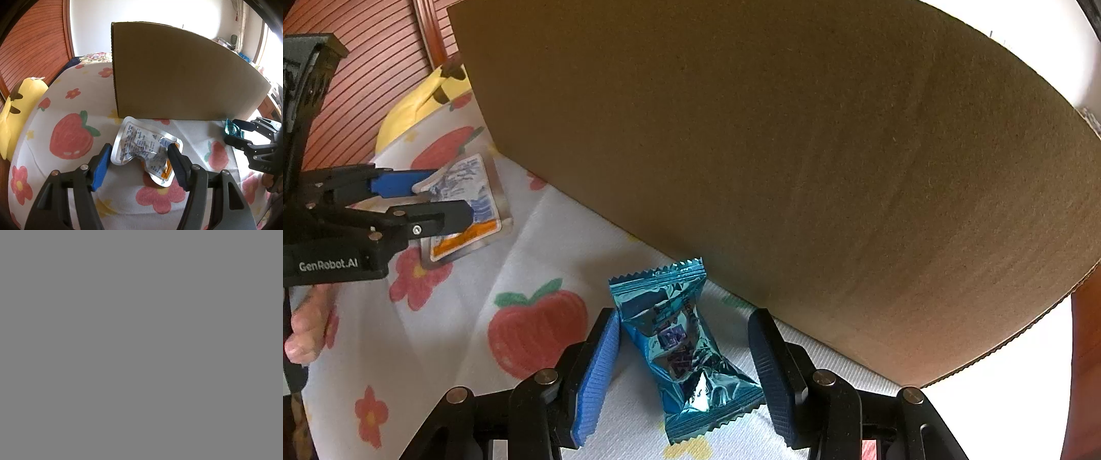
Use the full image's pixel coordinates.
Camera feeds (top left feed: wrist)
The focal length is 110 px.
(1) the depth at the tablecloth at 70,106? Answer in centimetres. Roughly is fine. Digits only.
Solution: 16
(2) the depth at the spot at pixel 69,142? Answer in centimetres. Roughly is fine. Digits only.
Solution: 12
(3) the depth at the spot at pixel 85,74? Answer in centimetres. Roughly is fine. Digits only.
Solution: 23
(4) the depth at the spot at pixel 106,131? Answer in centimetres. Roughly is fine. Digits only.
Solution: 14
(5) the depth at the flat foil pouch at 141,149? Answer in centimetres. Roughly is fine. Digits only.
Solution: 11
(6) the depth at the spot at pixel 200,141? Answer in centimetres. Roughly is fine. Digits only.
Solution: 14
